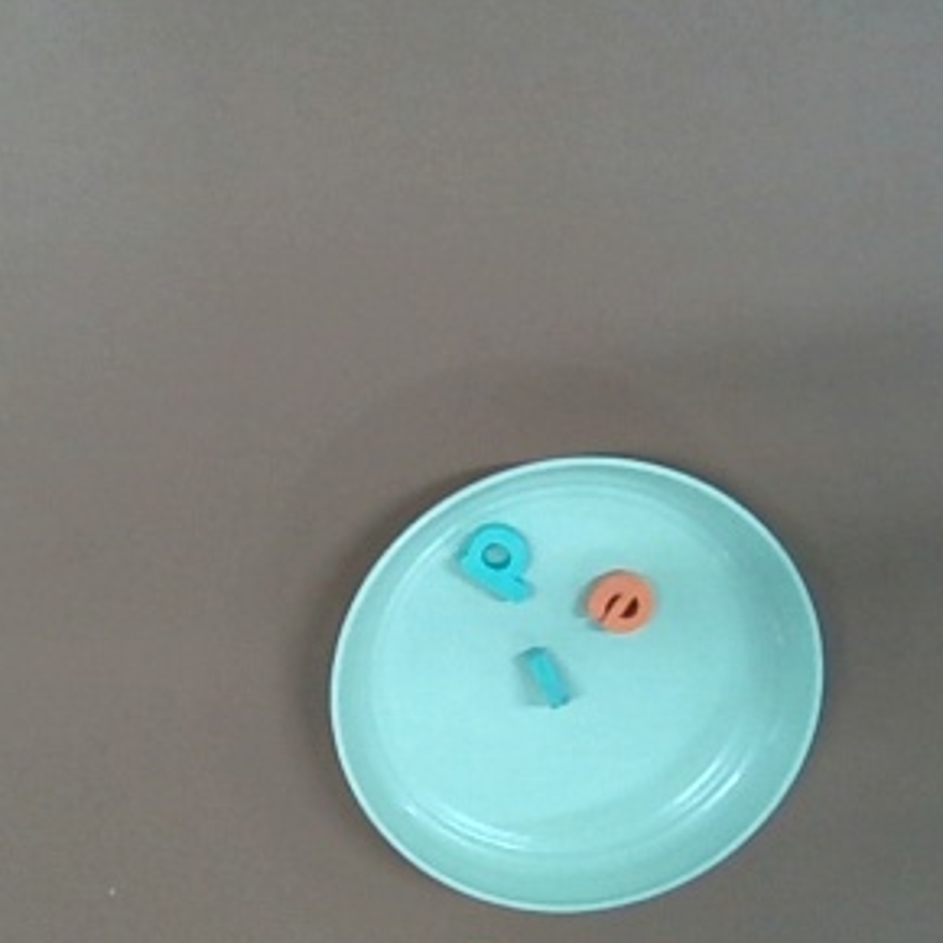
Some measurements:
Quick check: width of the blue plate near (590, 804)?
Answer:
I'd say 20 cm.
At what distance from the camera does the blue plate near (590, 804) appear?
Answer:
Approximately 54 cm.
